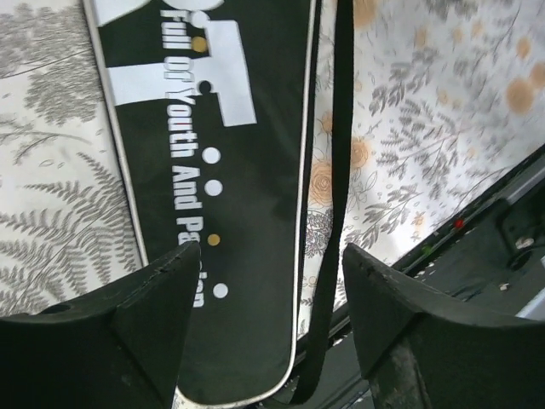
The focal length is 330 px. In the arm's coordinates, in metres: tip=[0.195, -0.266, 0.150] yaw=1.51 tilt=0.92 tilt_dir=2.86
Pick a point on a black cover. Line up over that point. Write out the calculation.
Black cover: at (244, 219)
Where the gripper would land: (230, 235)
Error right in the picture ≈ 0.010 m
Error up in the picture ≈ 0.012 m
Picture right, in the arm's axes = (cos(yaw), sin(yaw)) = (cos(1.51), sin(1.51)) = (0.061, 0.998)
Picture up, in the arm's axes = (-sin(yaw), cos(yaw)) = (-0.998, 0.061)
Move = error right × picture right + error up × picture up = 0.010 × (0.061, 0.998) + 0.012 × (-0.998, 0.061) = (-0.011, 0.011) m
Target = tip + move = (0.195, -0.266) + (-0.011, 0.011) = (0.184, -0.255) m
Length of the move = √((-0.011)² + 0.011²) = 0.016 m
Lined up before the move (within 0.02 m)? 0.016 < 0.02, so yes
